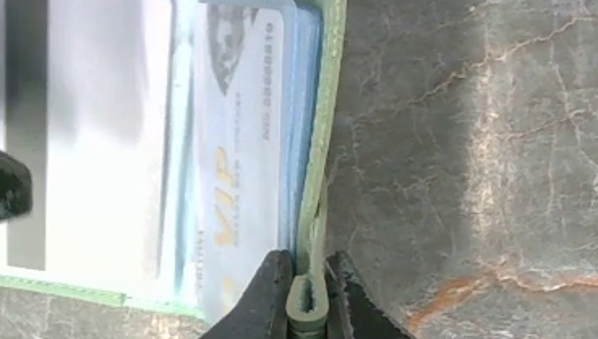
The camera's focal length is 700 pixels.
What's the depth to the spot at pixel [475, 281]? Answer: roughly 201 mm
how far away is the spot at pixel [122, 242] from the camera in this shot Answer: roughly 211 mm
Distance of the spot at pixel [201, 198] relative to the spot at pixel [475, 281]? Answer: roughly 82 mm
